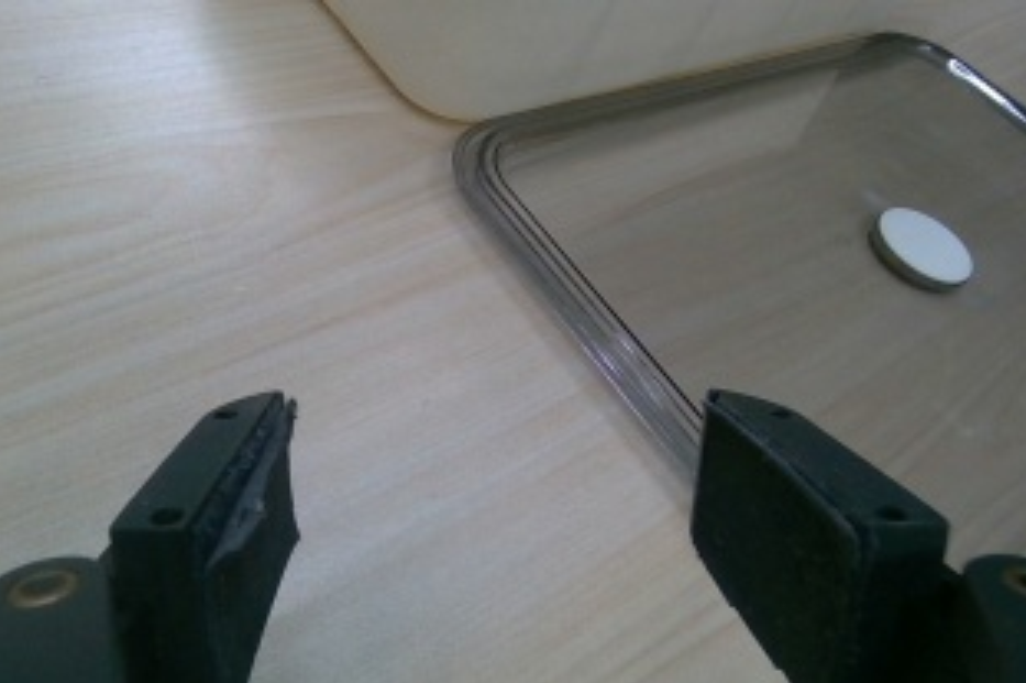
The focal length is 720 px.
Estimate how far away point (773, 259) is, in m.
0.239
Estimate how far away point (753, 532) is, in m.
0.086
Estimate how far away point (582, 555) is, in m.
0.167
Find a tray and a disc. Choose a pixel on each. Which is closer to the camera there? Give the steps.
Tray: pixel (585, 311), depth ≈ 20.6 cm
Disc: pixel (922, 249), depth ≈ 25.2 cm
Comparison: 20.6 < 25.2
Answer: tray
